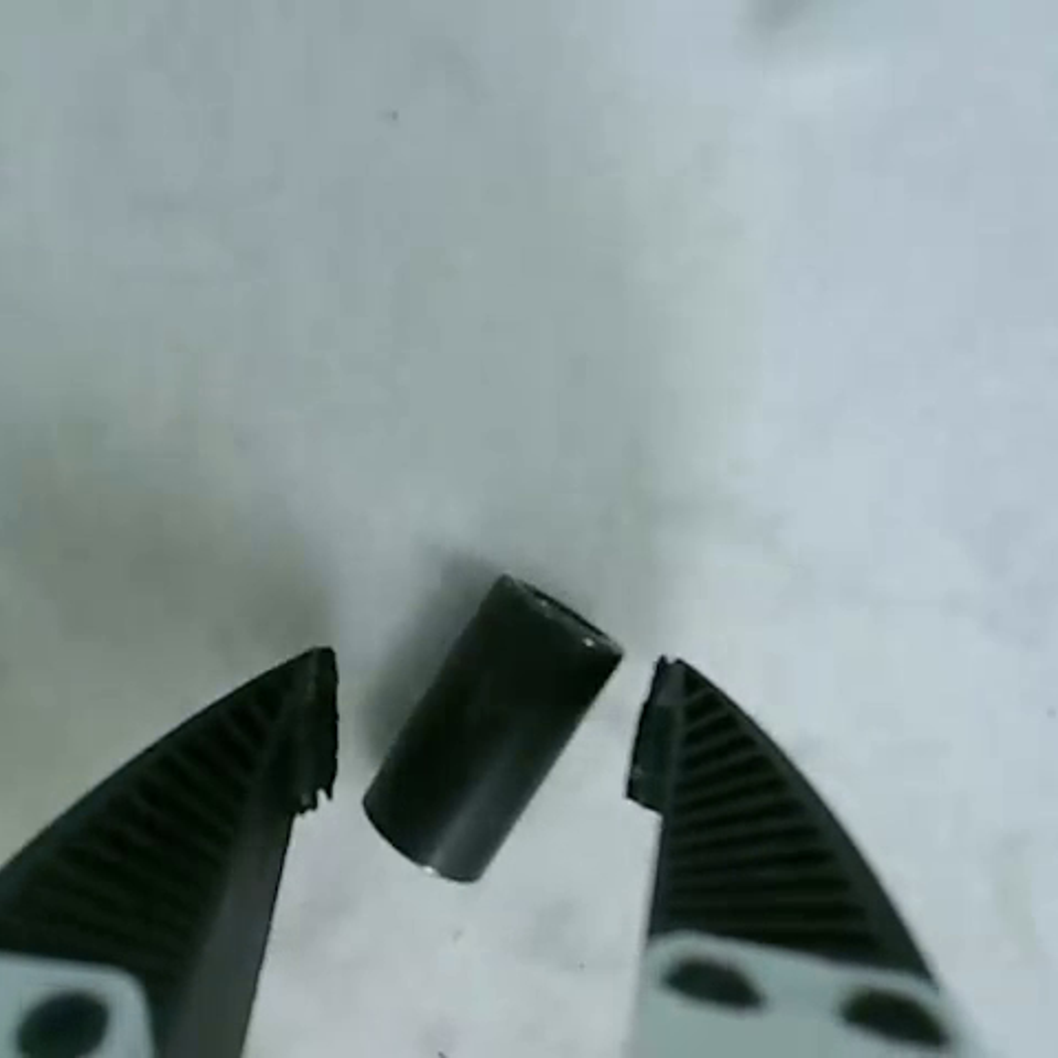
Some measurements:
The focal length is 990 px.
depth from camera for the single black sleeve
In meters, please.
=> 0.119
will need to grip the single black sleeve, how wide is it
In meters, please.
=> 0.018
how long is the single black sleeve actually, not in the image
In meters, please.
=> 0.036
